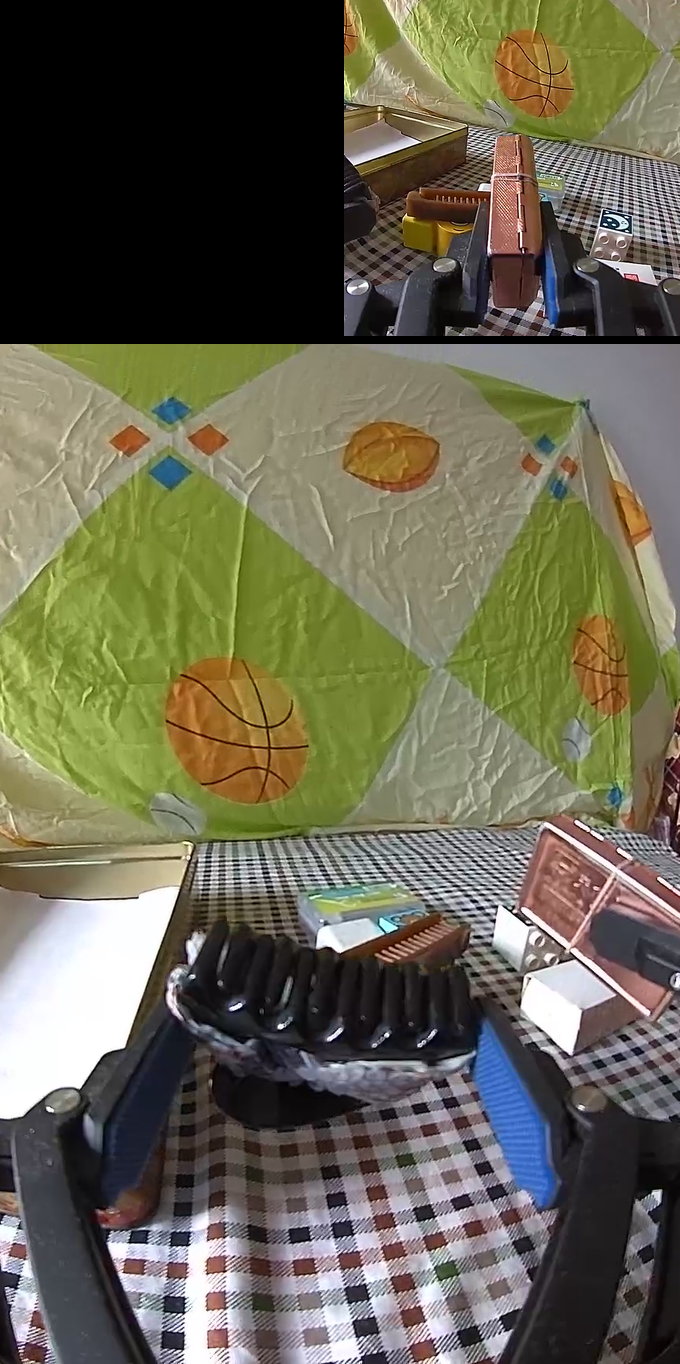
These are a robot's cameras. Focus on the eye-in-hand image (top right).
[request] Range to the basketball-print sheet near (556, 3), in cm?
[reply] 47.4 centimeters
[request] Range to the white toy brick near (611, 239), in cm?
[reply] 21.7 centimeters
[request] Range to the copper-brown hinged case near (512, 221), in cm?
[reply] 9.5 centimeters
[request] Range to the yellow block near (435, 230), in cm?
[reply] 20.2 centimeters
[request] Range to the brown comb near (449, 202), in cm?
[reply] 20.4 centimeters
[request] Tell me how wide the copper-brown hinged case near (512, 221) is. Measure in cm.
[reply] 1.8 centimeters
